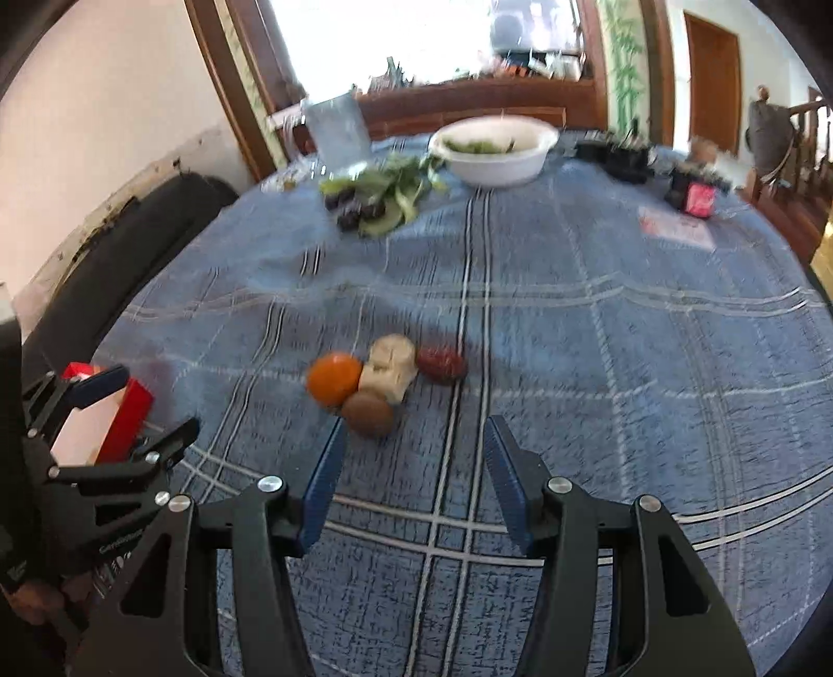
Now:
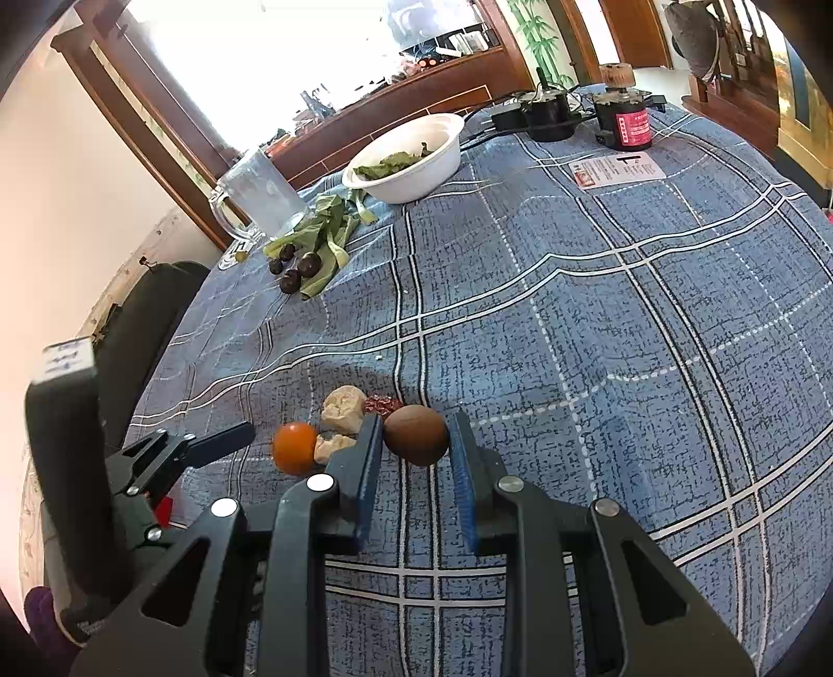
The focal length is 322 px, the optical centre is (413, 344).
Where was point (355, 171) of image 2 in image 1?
[443, 141]
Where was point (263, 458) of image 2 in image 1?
[284, 375]
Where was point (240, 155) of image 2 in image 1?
[305, 94]
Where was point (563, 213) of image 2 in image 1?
[627, 246]
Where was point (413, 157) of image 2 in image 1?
[499, 148]
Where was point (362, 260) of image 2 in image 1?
[435, 222]
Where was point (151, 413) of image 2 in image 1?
[150, 306]
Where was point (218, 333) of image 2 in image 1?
[251, 247]
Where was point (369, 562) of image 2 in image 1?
[397, 505]
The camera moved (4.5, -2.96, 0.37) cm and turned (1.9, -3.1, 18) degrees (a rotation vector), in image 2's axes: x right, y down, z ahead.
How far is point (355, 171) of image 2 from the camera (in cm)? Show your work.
Same point in image 1: (443, 141)
Lens distortion: too large to triangulate
Estimated depth: about 32.0 cm
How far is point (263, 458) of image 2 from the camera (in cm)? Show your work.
Same point in image 1: (284, 375)
Lens distortion: too large to triangulate
Estimated depth: about 20.1 cm
